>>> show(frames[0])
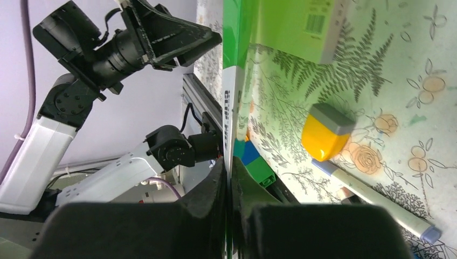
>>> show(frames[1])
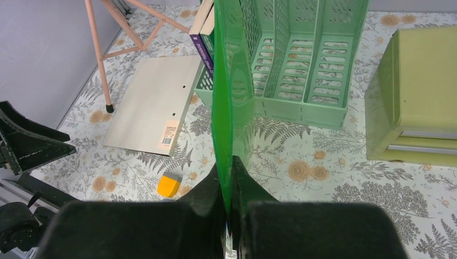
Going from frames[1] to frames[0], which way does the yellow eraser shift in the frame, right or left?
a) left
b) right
b
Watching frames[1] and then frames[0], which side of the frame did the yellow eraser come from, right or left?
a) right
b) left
b
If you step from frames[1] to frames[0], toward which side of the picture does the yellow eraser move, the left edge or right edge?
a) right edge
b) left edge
a
